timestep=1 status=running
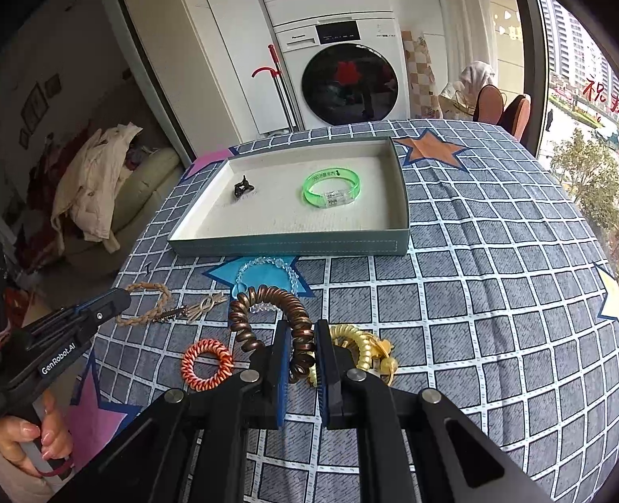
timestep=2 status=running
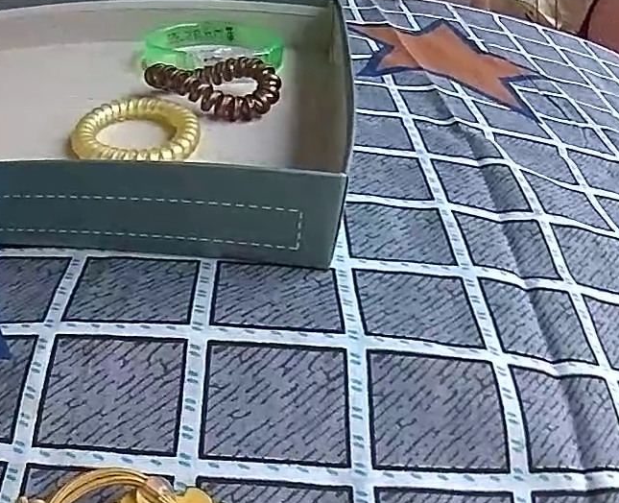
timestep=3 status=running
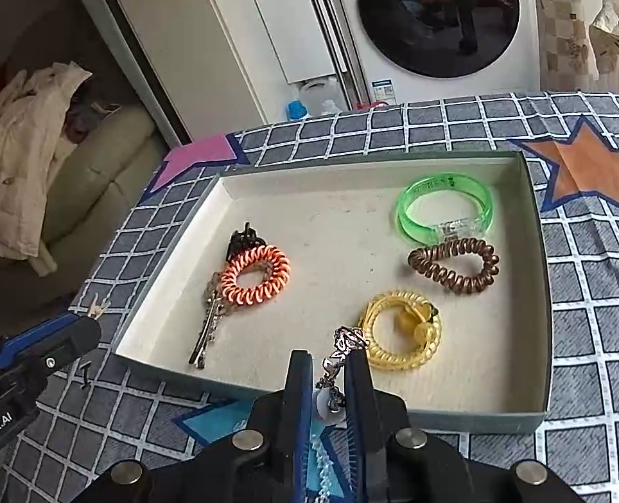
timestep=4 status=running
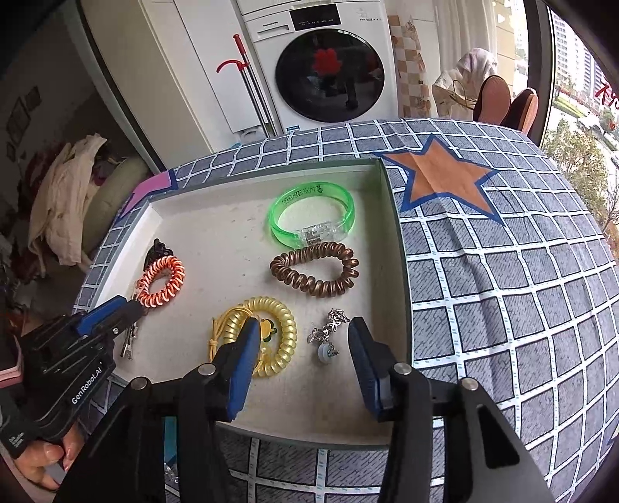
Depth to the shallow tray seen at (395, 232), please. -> Somewhere near 5.8 inches.
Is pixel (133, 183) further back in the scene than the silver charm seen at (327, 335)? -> Yes.
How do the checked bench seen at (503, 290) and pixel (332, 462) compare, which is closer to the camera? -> The nearer one is pixel (332, 462).
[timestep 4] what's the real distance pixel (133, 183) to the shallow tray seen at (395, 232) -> Looks like 43.3 inches.
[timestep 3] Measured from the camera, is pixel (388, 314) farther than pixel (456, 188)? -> No.
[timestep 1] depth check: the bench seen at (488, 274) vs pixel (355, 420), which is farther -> The bench seen at (488, 274).
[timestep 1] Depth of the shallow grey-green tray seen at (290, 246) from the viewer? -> Depth: 9.8 inches.
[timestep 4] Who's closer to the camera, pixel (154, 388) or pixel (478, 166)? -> It looks like pixel (154, 388) is nearer.
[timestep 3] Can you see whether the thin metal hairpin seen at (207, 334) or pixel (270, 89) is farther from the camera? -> Pixel (270, 89) is the more distant one.
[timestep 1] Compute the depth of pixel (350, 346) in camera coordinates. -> It's roughly 7.3 inches from the lens.
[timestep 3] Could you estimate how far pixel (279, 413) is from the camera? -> Its depth is about 3.4 inches.
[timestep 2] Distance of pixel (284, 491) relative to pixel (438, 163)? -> Straight line: 6.7 inches.
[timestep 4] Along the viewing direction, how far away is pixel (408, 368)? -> Somewhere near 2.9 inches.
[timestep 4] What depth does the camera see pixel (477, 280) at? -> About 5.5 inches.
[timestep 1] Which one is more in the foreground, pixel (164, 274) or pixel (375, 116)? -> I'd say pixel (164, 274).
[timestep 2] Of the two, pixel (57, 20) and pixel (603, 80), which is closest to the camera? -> Pixel (57, 20) is nearer.
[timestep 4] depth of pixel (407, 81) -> Somewhere near 32.6 inches.
